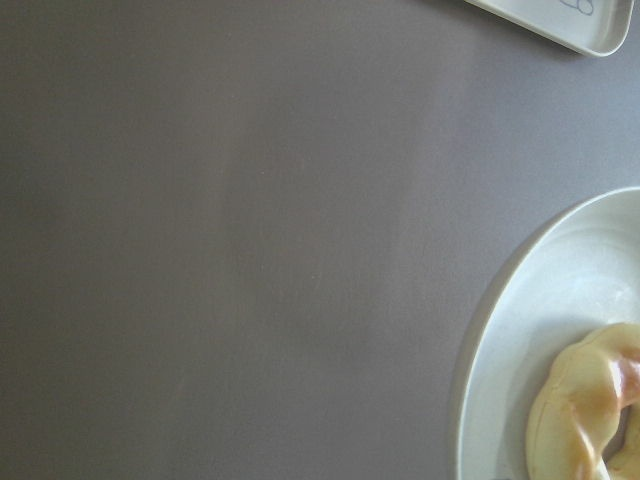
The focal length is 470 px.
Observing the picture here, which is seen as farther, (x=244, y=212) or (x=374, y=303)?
(x=374, y=303)

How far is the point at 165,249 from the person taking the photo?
27.7 cm

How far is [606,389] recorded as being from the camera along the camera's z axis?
19.0 cm

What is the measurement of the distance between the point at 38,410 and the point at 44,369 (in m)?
0.024

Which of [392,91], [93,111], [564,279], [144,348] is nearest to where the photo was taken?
[564,279]

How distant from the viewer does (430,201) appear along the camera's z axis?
0.340 meters

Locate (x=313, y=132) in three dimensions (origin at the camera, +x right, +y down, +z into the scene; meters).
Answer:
(-0.005, -0.072, 0.304)

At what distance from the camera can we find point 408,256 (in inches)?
13.30

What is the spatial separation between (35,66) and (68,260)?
0.105m

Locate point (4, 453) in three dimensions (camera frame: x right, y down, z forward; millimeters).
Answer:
(-175, 117, 256)

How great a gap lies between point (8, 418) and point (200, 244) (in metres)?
0.141

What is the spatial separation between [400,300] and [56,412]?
8.98 inches

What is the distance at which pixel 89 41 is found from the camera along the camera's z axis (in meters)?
0.254

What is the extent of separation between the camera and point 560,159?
381 mm

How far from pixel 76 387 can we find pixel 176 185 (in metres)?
0.129

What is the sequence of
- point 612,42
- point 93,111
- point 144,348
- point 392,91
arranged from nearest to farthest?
point 93,111 → point 144,348 → point 392,91 → point 612,42

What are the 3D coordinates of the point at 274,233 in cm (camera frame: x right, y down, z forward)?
(-3.0, -0.6, 30.0)

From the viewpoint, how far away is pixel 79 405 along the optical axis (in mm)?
267

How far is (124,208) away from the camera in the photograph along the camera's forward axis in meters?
0.267

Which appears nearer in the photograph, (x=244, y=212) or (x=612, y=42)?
(x=244, y=212)

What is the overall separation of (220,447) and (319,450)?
2.76 inches

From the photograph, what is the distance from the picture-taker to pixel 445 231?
34.7 cm

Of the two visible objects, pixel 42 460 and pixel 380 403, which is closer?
pixel 42 460
